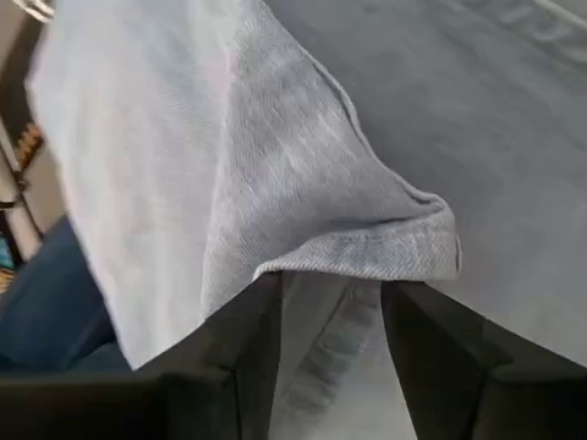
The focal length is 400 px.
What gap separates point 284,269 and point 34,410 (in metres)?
0.081

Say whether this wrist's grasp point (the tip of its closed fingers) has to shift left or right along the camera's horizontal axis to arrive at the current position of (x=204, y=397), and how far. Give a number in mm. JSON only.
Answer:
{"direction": "left", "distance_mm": 21}

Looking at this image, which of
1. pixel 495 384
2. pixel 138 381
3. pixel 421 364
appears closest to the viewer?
pixel 138 381

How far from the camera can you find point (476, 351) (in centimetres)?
6.3

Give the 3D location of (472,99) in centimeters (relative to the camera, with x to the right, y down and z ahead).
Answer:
(6.3, -4.2, 13.8)

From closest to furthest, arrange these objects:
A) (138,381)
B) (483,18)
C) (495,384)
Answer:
(138,381)
(495,384)
(483,18)

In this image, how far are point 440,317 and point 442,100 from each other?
3.67 inches

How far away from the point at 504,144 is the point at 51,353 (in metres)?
0.727

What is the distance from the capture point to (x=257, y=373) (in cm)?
6.9

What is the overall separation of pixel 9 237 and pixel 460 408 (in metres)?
2.338

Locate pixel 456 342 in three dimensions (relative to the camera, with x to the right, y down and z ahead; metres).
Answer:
(0.028, 0.021, 0.067)

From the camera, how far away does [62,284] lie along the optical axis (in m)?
0.613

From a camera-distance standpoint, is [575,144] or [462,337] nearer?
[462,337]

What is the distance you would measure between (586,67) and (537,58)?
1.6 cm

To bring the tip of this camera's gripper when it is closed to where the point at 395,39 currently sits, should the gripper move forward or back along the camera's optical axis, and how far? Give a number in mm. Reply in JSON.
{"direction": "forward", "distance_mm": 32}

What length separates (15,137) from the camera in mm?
2037

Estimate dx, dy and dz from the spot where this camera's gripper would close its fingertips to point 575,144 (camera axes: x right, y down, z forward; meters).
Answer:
(0.086, -0.045, 0.027)

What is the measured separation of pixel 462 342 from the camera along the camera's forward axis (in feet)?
0.217

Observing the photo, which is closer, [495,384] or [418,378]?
[495,384]

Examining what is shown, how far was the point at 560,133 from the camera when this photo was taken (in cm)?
13.6

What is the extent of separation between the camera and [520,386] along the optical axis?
0.052 meters

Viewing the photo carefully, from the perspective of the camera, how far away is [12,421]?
0.036m

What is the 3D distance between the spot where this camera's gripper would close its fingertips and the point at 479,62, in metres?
0.092

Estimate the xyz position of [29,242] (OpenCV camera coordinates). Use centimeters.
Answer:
(-131.1, 11.2, 197.9)

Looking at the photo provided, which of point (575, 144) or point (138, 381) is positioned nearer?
point (138, 381)

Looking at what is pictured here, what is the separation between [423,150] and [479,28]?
0.044 metres

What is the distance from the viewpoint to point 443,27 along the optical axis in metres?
0.133
